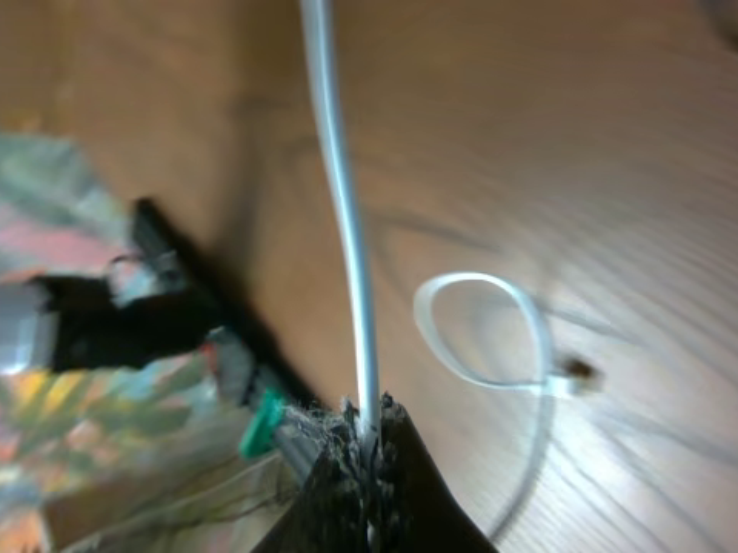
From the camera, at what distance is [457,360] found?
0.320 metres

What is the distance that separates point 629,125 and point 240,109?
1.090 feet

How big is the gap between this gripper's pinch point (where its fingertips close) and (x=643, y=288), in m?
0.199

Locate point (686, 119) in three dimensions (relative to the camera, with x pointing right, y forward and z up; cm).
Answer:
(13.9, 22.0, 6.9)

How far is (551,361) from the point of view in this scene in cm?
27.7

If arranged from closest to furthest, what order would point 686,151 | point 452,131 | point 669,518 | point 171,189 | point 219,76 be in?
point 686,151
point 669,518
point 452,131
point 219,76
point 171,189

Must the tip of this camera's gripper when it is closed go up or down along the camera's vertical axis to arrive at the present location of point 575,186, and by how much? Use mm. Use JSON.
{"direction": "up", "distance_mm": 80}

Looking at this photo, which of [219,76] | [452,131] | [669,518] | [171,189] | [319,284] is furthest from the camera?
[171,189]

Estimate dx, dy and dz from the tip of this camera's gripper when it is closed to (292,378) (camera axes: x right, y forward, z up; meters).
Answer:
(-0.065, 0.343, -0.055)

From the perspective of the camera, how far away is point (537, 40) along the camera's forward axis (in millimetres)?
260

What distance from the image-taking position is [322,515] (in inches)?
2.37

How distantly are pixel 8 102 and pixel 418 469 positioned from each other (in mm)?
938

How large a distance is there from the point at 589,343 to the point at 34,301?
0.385m

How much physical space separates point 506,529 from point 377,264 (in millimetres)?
190

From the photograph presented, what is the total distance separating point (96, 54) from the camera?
26.62 inches

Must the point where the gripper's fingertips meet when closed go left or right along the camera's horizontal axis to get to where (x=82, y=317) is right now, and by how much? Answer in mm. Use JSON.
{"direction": "left", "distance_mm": 227}

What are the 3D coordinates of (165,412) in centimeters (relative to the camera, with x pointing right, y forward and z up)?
(-58.5, 141.9, -39.1)

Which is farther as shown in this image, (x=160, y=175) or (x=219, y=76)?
(x=160, y=175)

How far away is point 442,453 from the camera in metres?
0.338

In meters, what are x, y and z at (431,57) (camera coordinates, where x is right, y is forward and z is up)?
(0.038, 0.305, 0.134)

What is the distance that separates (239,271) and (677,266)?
14.63 inches

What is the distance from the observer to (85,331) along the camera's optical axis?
394 mm

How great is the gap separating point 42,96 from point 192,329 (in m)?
0.580

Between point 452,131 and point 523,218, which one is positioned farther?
point 452,131

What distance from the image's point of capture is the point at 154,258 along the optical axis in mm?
563

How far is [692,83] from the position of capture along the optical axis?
21.6 centimetres

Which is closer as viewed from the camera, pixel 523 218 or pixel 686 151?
pixel 686 151
